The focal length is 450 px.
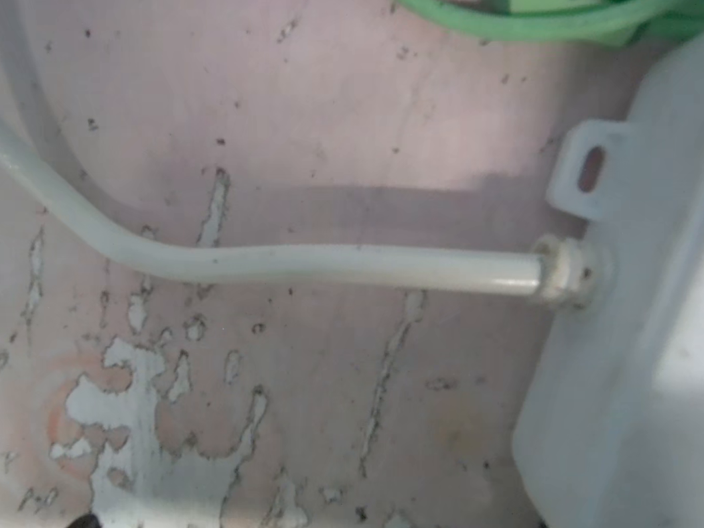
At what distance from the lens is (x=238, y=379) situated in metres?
0.096

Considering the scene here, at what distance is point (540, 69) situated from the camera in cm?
8.5

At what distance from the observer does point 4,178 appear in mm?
92

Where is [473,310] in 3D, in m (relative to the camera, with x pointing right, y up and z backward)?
(0.024, -0.009, -0.092)

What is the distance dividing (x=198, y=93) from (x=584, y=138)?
0.242ft

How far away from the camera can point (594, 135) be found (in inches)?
3.32

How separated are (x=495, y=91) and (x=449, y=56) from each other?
1.1 cm

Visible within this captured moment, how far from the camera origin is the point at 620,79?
8.5 cm

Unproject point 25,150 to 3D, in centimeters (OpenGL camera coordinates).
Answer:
(-7.1, 2.3, -9.1)

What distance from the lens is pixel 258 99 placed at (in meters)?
0.088

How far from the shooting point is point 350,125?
0.088m

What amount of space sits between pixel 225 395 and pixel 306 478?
0.083 ft

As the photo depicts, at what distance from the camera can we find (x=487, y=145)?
0.087 m

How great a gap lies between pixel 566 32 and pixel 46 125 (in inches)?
4.04

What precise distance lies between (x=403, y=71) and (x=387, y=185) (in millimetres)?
20

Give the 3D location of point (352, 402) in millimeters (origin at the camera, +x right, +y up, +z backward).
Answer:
(0, -28, -96)

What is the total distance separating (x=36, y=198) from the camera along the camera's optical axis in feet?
0.304

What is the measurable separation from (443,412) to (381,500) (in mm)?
24
